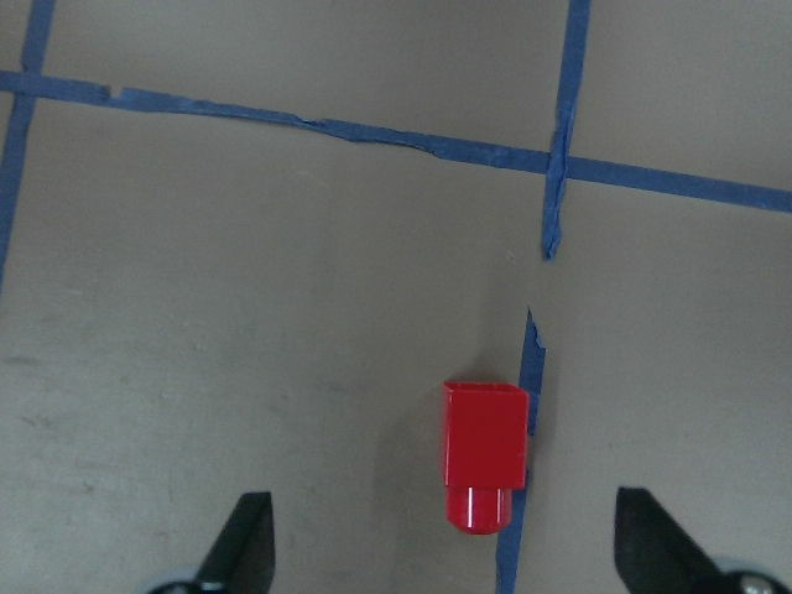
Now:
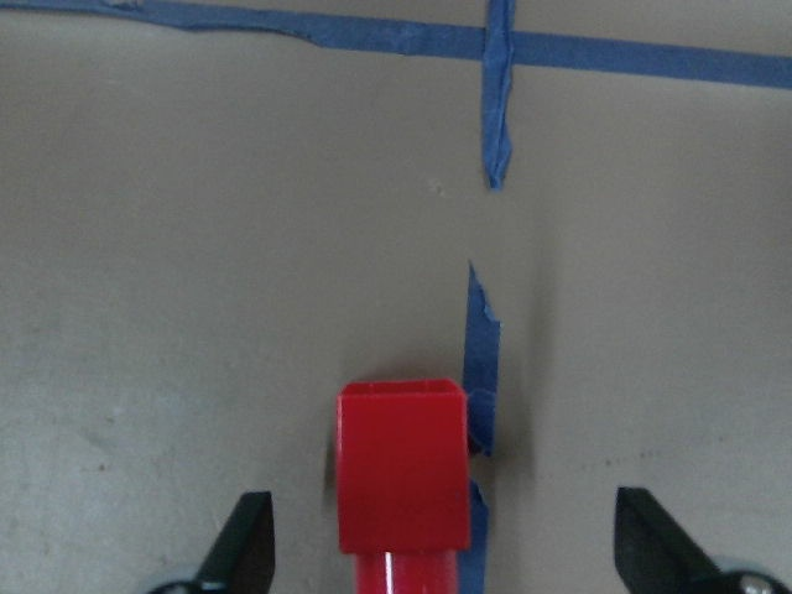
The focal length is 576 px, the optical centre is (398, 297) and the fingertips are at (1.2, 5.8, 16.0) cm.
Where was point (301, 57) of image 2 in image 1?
[426, 164]
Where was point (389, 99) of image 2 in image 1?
[482, 196]
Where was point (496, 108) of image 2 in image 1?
[553, 206]
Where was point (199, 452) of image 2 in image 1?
[342, 421]
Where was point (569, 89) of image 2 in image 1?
[603, 197]
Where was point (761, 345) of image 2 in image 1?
[718, 375]
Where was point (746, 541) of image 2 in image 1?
[698, 506]
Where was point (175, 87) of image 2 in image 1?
[341, 179]
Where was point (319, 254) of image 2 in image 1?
[429, 296]
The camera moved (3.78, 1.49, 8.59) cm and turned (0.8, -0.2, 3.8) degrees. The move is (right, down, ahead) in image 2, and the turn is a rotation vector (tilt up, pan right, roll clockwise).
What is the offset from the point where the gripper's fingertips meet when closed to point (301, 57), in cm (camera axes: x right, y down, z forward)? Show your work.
Same point in image 1: (426, 164)
Lens distortion: small
Corrected for the turn = (426, 164) rotated by (-0.8, 0.2, -3.8) degrees = (419, 171)
Disparity in x = 419 - 301 = 118 px
Pixels from centre = 419 - 398 = 21 px
Depth = (focal length * move right - pixels from centre * move ahead) / disparity = (576 * 3.78 - 21 * 8.59) / 118 = (2177.28 - 180.39) / 118 = 1996.89 / 118 = 16.9 cm
Right of the camera = (x - centre x) * depth / focal length = (301 - 398) * 16.9 / 576 = -2.8 cm
Down from the camera = (y - centre y) * depth / focal length = (57 - 297) * 16.9 / 576 = -7.0 cm
Offset = (right, down, depth) - fingertips = (-2.8, -7.0, 16.9) - (1.2, 5.8, 16.0) = (-4.0, -12.8, 0.9) cm
Would the fingertips close on that exact spot? no
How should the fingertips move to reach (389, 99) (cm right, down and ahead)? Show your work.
Same point in image 1: (482, 196)
Lens distortion: small
Corrected for the turn = (482, 196) rotated by (-0.8, 0.2, -3.8) degrees = (477, 199)
Disparity in y = 199 - 99 = 100 px
Pixels from centre = 199 - 297 = -98 px
Depth = (focal length * move down - pixels from centre * move ahead) / disparity = (576 * 1.49 - (-98) * 8.59) / 100 = (858.24 - (-841.82)) / 100 = 1700.06 / 100 = 17.0 cm
Right of the camera = (x - centre x) * depth / focal length = (389 - 398) * 17.0 / 576 = -0.3 cm
Down from the camera = (y - centre y) * depth / focal length = (99 - 297) * 17.0 / 576 = -5.8 cm
Offset = (right, down, depth) - fingertips = (-0.3, -5.8, 17.0) - (1.2, 5.8, 16.0) = (-1.5, -11.6, 1.0) cm
Would the fingertips close on that exact spot? no
